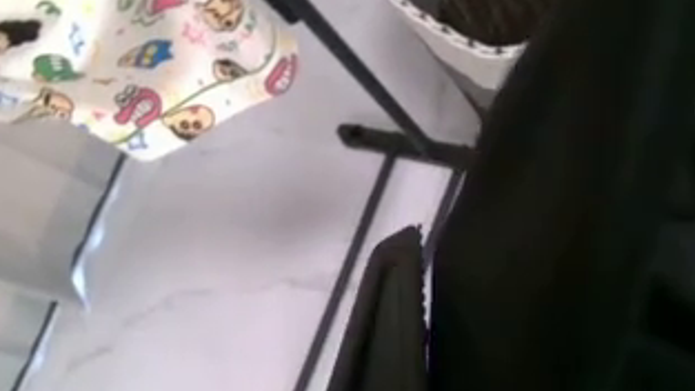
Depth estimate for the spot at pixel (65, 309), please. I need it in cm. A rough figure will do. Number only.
162
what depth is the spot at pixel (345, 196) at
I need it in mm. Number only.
1385
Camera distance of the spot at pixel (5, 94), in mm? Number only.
726
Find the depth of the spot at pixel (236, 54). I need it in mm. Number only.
777
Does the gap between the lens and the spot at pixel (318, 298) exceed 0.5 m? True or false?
true
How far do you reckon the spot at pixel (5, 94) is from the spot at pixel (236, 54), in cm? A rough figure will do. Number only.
23
